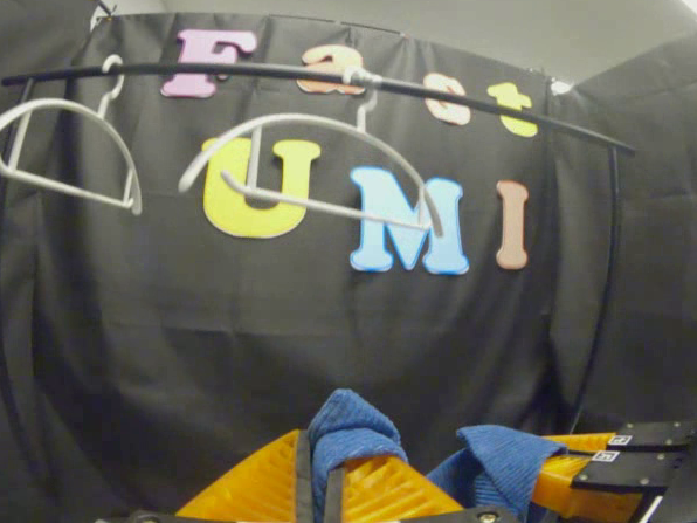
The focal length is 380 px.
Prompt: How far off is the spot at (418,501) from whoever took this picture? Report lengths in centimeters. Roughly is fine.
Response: 9 cm

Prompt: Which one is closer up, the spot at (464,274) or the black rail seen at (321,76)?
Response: The black rail seen at (321,76)

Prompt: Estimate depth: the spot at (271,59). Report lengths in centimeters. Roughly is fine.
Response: 102 cm

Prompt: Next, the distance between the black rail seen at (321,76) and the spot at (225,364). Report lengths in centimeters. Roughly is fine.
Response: 80 cm

